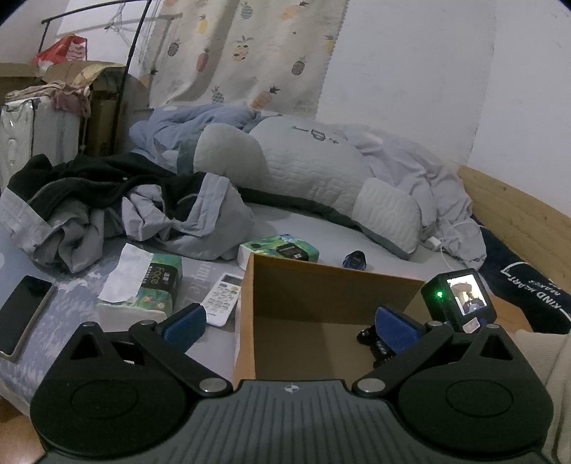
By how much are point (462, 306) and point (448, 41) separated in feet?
5.97

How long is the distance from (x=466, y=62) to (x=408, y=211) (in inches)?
55.57

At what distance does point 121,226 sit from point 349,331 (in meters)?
0.47

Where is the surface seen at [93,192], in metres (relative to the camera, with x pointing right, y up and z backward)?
(-0.387, 0.098, -0.395)

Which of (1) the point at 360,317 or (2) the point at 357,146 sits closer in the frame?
(1) the point at 360,317

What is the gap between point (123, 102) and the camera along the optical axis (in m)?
1.13

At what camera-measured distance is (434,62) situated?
118.9 centimetres

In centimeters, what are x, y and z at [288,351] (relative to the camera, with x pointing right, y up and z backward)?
(-0.9, -15.0, -35.0)

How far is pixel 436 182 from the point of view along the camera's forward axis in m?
1.17

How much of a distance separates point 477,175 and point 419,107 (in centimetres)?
53.6

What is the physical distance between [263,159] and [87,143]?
3.659 feet

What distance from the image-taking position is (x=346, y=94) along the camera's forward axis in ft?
4.27

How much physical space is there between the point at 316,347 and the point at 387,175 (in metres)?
0.87

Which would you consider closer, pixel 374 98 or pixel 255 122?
pixel 255 122

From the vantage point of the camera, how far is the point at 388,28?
1.11 metres

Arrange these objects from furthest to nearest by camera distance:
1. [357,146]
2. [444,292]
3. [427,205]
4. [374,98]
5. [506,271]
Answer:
[374,98], [357,146], [427,205], [506,271], [444,292]

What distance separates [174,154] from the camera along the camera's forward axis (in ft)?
2.21

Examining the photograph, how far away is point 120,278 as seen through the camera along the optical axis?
297 millimetres

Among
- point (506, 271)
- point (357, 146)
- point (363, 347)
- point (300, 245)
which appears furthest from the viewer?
point (357, 146)

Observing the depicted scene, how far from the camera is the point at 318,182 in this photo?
2.516ft

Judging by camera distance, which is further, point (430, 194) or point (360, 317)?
point (430, 194)

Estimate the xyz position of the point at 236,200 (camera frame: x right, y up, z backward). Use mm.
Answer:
(-120, 91, -533)

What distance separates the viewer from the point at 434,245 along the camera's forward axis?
0.94 metres
